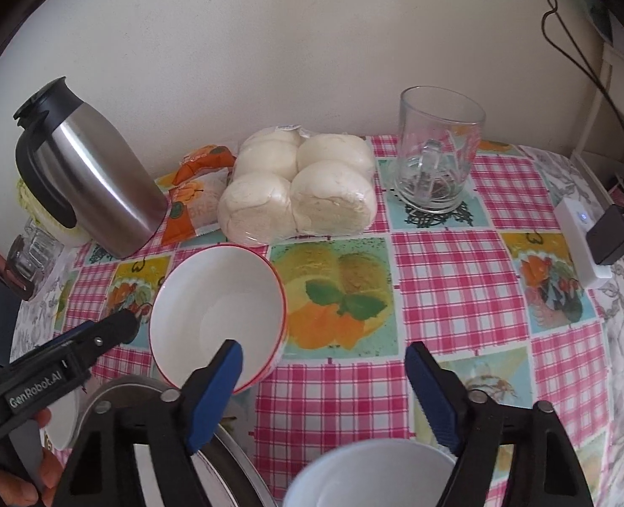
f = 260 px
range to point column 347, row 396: 0.176 m.
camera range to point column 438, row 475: 0.099 m.
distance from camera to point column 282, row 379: 0.193 m.
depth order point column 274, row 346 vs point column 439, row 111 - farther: Point column 439, row 111.
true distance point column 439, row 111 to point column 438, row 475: 0.304 m.
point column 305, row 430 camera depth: 0.166 m.
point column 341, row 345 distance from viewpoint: 0.199 m.
